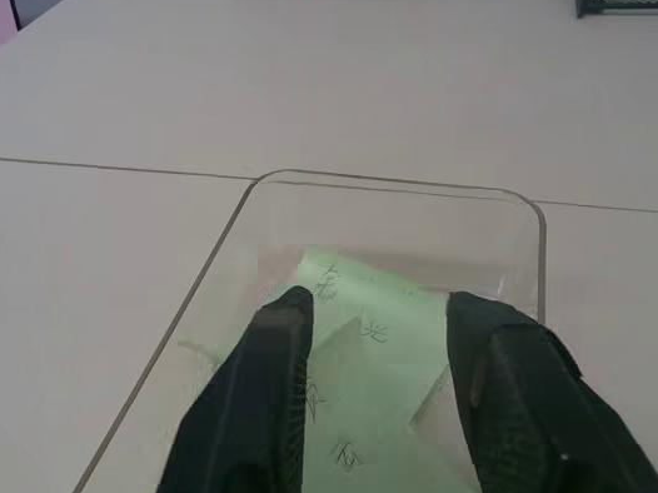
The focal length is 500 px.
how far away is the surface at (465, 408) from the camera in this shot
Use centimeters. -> approx. 8.3 centimeters
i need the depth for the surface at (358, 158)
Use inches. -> approx. 10.8 inches
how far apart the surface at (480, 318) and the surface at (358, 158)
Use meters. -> approx. 0.203 meters
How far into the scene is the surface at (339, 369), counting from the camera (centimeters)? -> approx. 18.1 centimeters
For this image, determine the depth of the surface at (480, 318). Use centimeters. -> approx. 8.0 centimeters
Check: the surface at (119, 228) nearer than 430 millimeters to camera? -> yep
